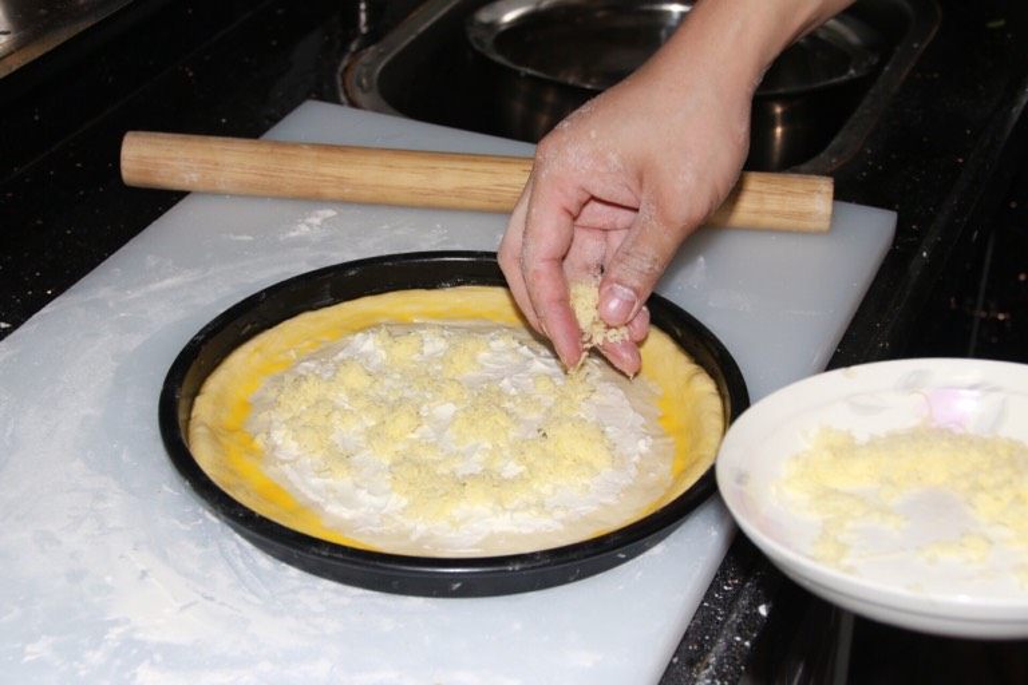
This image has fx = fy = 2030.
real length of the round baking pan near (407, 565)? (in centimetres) 23.9 cm
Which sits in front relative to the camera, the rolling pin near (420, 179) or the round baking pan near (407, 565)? the round baking pan
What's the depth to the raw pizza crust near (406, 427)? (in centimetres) 93.3 cm
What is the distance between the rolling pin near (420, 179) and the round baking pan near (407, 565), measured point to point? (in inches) 12.6 in
